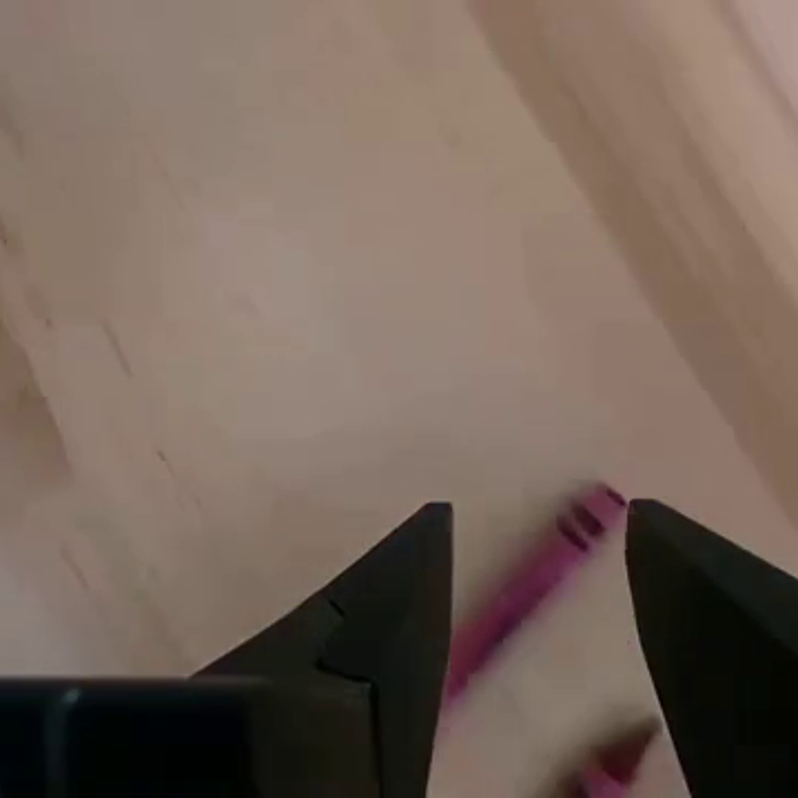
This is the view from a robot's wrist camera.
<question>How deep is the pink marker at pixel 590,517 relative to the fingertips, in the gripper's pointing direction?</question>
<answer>2.6 cm or so.</answer>
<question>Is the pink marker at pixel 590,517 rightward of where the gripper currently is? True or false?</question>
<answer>true</answer>
